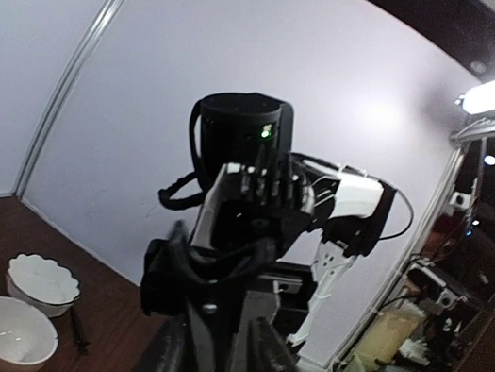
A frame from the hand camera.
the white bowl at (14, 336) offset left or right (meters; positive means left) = 0.282
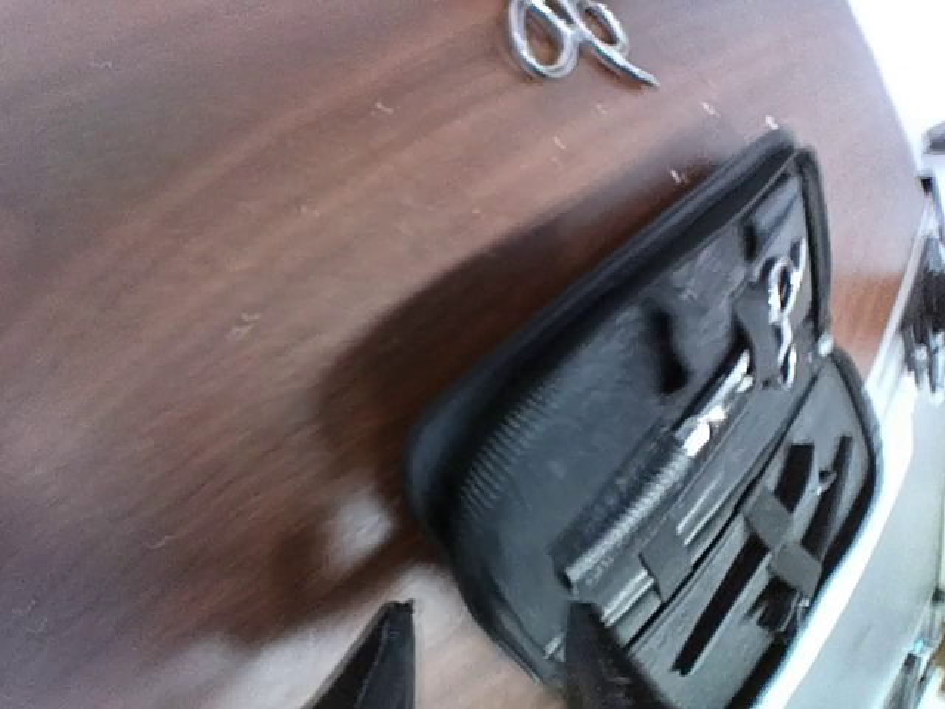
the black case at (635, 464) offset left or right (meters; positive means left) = -0.042
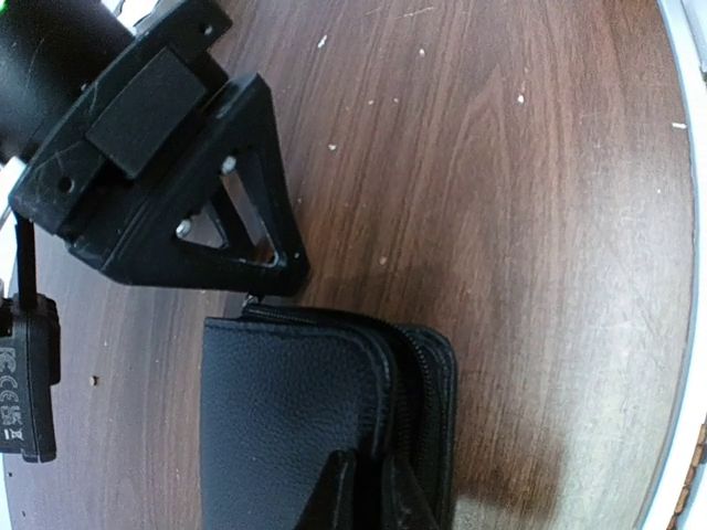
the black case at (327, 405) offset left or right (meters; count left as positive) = 0.011
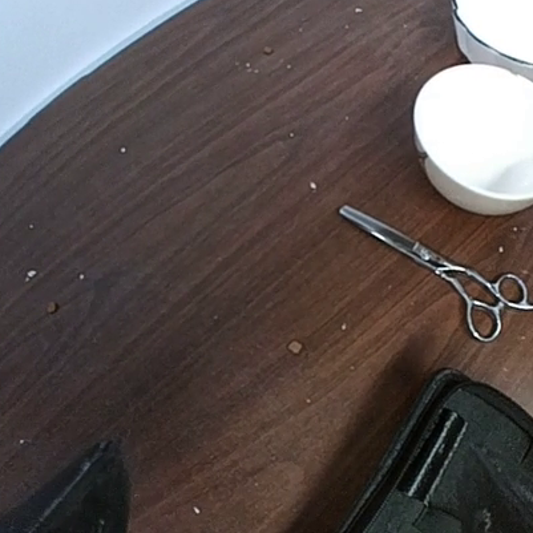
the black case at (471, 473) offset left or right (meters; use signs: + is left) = -0.041
